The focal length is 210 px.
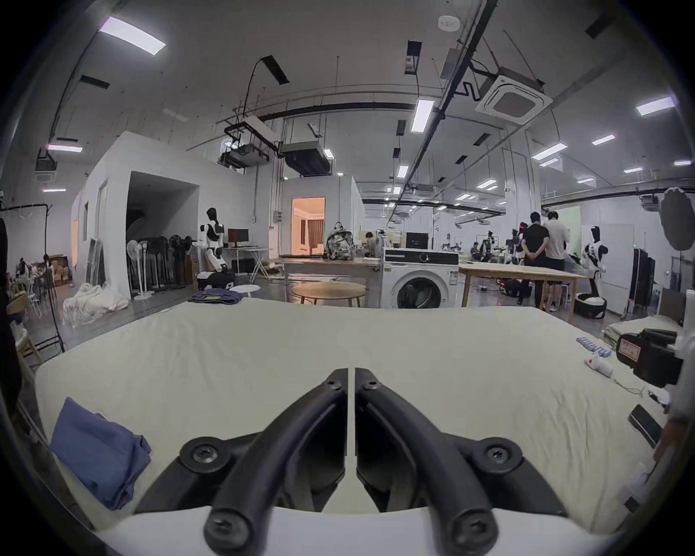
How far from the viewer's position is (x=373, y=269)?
163.9cm

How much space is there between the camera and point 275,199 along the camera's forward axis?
607.5cm

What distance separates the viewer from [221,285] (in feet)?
10.716

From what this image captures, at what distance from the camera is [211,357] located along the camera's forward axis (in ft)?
1.514

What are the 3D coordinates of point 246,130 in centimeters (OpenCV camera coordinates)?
(-282.1, -411.0, 432.2)

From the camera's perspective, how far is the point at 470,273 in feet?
4.737

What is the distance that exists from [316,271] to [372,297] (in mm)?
531

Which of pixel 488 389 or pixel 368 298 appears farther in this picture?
pixel 368 298

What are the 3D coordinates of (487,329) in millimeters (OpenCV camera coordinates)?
(575, 210, 709)

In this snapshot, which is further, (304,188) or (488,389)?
(304,188)

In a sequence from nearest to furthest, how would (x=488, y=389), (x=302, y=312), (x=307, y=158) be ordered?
(x=488, y=389)
(x=302, y=312)
(x=307, y=158)

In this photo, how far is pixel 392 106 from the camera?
10.005 feet

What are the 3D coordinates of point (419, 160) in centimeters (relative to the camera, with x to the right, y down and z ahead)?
(230.4, -379.5, 570.7)

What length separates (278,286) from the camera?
421.7cm

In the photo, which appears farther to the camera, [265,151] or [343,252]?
[265,151]

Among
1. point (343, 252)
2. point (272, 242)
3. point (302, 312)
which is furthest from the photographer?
point (272, 242)

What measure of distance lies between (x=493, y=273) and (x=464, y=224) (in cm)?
709.6

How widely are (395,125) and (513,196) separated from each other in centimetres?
465.1

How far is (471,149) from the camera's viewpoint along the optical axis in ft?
21.256

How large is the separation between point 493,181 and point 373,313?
7876 millimetres

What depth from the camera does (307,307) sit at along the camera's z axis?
1.005m

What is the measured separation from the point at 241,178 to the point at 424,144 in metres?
5.468

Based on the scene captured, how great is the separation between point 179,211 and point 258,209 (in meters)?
2.450
